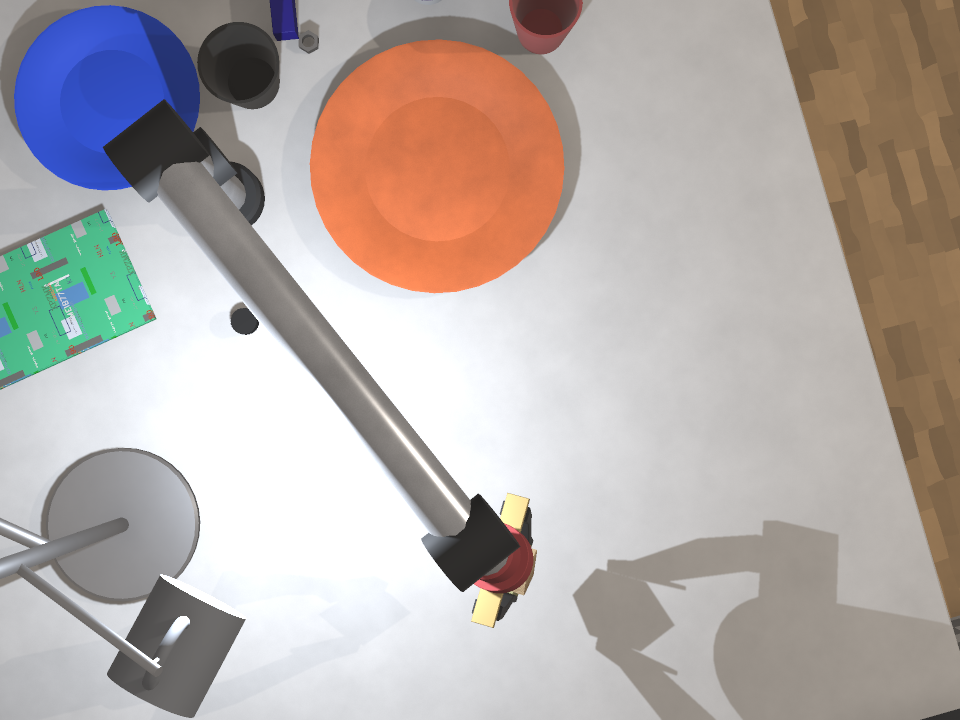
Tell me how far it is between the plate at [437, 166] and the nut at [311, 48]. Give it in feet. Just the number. 0.6
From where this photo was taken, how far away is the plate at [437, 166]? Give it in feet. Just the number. 4.8
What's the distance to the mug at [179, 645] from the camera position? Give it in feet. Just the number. 3.6
